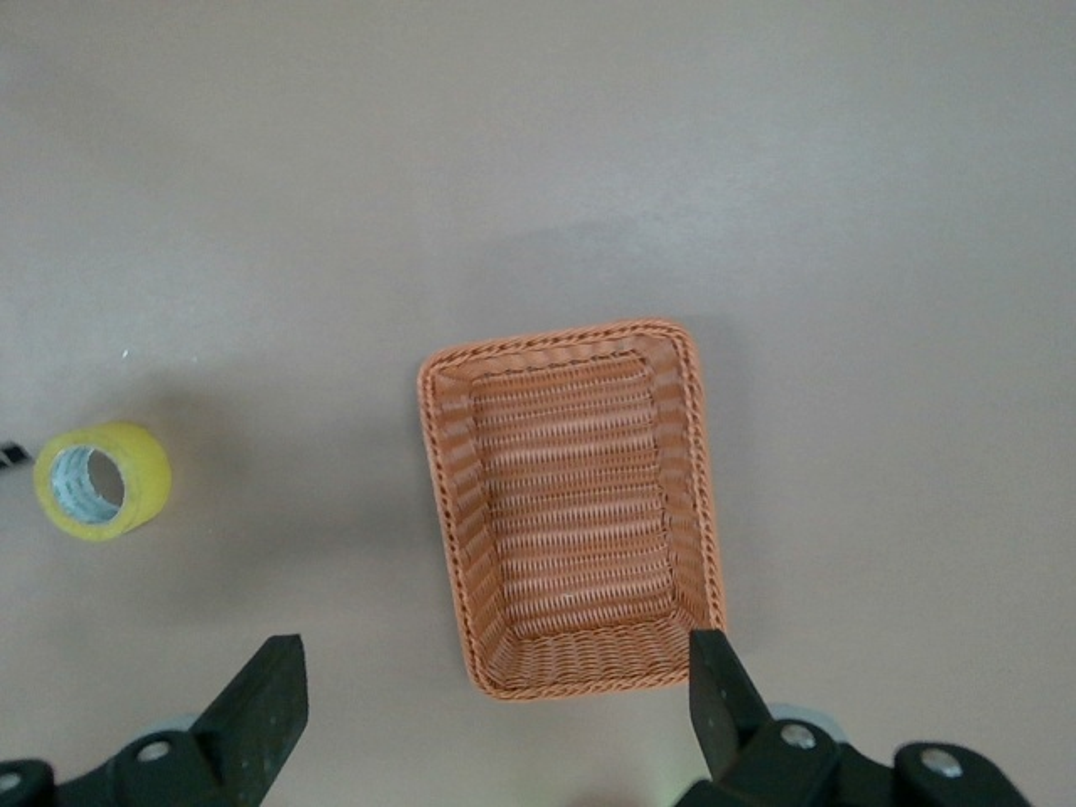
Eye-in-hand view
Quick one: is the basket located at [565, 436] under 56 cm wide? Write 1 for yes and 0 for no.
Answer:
1
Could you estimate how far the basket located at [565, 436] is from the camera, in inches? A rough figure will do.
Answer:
25 in.
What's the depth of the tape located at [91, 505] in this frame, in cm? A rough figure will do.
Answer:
66 cm.
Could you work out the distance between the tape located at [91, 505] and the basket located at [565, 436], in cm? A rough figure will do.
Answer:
49 cm.
